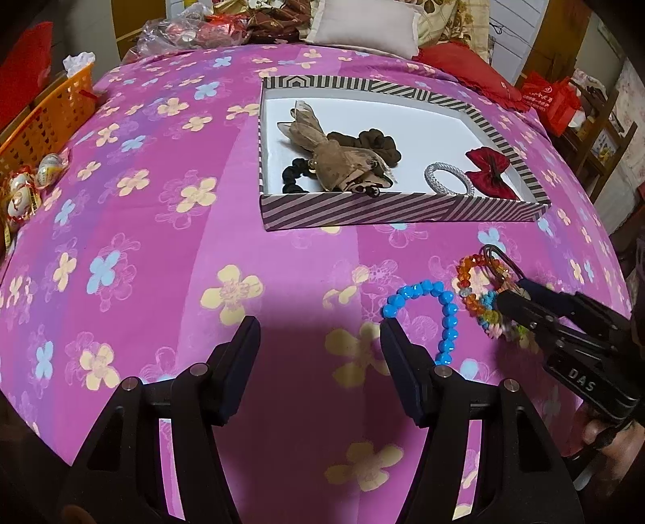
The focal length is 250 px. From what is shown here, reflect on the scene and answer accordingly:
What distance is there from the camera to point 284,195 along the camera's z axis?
0.146m

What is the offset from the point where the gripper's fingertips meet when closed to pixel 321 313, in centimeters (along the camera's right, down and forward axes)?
(0.2, -0.3, 2.3)

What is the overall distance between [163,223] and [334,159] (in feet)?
0.473

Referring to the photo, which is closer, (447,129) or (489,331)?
(489,331)

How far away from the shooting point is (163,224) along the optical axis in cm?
17.3

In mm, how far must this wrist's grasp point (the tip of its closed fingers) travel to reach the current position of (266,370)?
41

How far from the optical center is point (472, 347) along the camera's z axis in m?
0.149

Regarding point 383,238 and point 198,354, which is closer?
point 198,354

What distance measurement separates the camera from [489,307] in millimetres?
153

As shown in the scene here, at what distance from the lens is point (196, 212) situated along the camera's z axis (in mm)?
181

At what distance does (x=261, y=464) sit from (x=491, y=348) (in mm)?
179

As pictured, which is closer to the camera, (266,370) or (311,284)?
(266,370)

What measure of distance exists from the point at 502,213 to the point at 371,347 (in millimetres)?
193

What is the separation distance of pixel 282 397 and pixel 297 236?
0.360 feet

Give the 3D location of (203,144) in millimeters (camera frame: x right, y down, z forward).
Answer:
(-124, -128, 224)

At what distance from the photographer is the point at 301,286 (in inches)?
6.34

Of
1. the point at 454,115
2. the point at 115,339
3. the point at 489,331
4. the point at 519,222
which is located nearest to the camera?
the point at 115,339

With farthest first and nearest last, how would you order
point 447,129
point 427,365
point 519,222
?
point 447,129 > point 519,222 > point 427,365

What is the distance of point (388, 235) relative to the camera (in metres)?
0.188

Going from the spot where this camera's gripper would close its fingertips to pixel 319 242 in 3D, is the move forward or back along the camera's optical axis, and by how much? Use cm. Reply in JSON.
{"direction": "forward", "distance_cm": 4.7}

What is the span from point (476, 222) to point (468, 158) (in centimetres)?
11.9

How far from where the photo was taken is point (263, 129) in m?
0.227

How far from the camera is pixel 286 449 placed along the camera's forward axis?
0.365 ft

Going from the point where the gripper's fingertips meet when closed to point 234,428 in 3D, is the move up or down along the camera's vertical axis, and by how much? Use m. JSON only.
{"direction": "down", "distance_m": 0.060}

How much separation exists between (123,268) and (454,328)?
255 millimetres

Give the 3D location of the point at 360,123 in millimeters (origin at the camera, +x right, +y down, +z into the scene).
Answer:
(50, -170, 263)

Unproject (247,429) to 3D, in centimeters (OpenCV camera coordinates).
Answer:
(-4.1, 9.4, 11.5)
